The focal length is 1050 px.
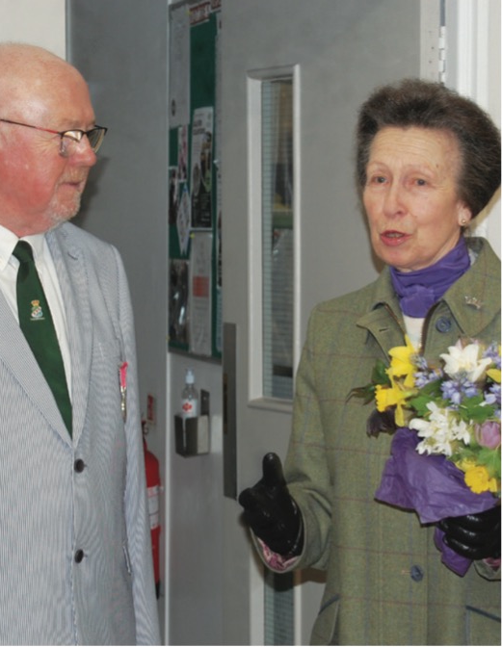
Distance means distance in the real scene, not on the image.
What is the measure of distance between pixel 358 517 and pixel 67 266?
0.74 meters

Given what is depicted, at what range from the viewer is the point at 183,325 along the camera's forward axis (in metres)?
3.82

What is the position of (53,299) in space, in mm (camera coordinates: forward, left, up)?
(2008, 378, 45)

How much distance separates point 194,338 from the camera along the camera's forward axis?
12.2 ft

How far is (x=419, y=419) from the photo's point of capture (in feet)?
5.39

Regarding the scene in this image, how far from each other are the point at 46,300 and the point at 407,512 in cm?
78

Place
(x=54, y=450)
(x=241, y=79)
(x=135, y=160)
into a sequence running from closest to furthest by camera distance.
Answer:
(x=54, y=450) < (x=241, y=79) < (x=135, y=160)

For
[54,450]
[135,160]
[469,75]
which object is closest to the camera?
[54,450]

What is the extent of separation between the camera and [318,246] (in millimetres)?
2601

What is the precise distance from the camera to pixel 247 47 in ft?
9.09

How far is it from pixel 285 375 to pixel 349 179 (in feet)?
1.88

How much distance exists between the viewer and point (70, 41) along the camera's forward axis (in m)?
4.74

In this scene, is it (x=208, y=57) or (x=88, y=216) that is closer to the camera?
(x=208, y=57)

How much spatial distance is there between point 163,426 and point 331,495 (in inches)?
78.6

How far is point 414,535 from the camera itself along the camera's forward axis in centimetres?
194

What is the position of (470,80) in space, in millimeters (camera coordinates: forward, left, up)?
(2327, -487, 539)

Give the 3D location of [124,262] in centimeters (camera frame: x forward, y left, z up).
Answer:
(428, 51, 25)

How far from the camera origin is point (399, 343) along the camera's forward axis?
1984mm

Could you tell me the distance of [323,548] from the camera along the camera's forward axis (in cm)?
208

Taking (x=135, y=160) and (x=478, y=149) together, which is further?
(x=135, y=160)

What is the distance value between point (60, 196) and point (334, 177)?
2.69 feet

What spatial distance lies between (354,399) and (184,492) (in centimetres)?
199

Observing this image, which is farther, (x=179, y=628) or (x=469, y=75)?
(x=179, y=628)
